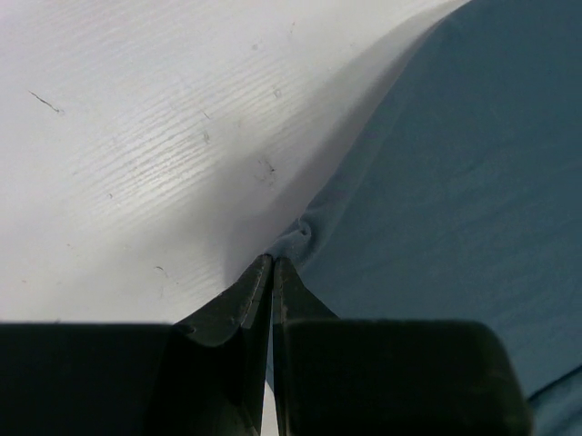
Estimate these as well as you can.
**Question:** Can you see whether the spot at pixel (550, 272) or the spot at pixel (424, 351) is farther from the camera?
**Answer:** spot at pixel (550, 272)

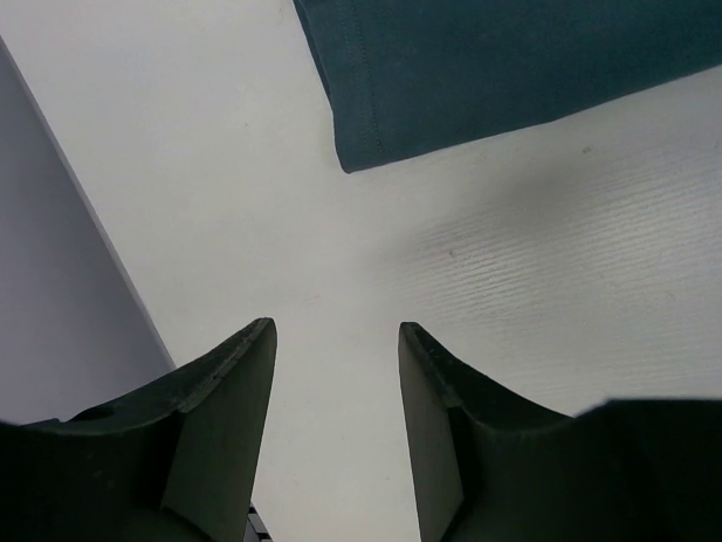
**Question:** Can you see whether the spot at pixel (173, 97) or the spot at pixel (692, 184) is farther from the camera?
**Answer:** spot at pixel (173, 97)

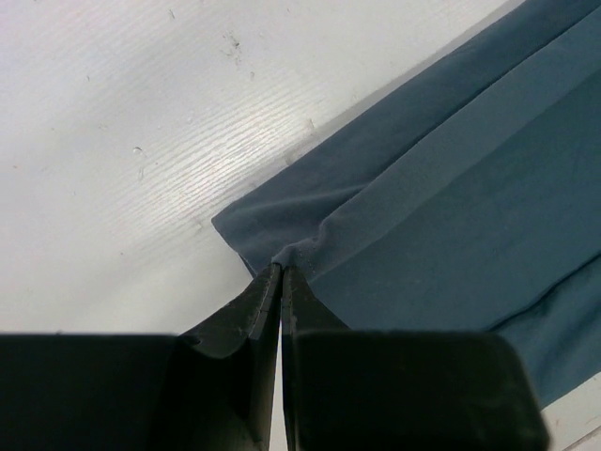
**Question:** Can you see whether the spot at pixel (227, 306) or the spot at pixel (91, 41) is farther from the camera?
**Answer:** spot at pixel (91, 41)

